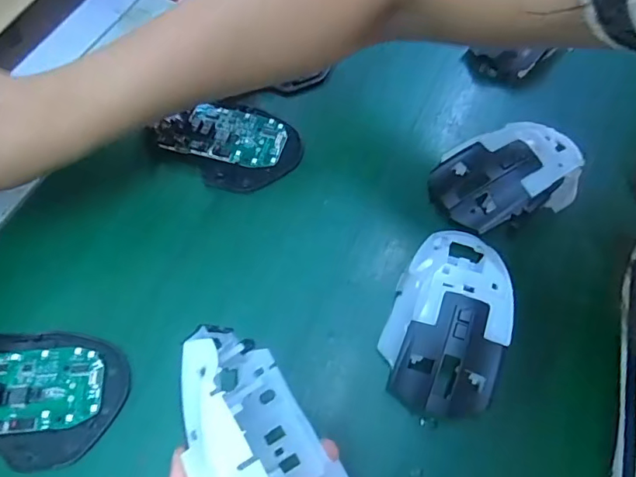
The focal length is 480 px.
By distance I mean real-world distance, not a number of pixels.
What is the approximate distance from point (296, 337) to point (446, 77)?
0.778ft

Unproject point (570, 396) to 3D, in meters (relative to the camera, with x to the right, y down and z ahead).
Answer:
(0.152, 0.096, 0.300)

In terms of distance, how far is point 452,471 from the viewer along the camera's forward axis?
0.288 m

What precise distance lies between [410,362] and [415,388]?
14 millimetres

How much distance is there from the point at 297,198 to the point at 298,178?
0.62 inches

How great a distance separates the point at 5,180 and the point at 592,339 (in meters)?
0.366

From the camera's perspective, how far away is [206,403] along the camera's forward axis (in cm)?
16.4

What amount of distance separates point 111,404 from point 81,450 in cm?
2.7

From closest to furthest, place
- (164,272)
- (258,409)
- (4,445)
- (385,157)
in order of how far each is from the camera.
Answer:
(258,409)
(4,445)
(164,272)
(385,157)

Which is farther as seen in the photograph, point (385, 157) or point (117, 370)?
point (385, 157)

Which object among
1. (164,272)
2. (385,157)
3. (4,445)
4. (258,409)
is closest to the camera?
(258,409)

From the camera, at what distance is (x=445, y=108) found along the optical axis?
0.384 m

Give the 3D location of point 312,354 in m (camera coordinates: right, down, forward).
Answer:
(-0.004, 0.077, 0.319)

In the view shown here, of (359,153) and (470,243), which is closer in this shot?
(470,243)

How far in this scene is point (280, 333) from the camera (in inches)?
12.70

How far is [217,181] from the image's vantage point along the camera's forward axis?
346 millimetres

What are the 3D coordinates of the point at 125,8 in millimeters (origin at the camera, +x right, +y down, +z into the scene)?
(-173, -207, 428)

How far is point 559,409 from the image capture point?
29.6cm

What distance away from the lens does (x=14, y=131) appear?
10.22 inches

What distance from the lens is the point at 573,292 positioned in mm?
321

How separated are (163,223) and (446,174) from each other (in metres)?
0.202

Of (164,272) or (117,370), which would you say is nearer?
(117,370)

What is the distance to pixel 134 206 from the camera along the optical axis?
13.45 inches
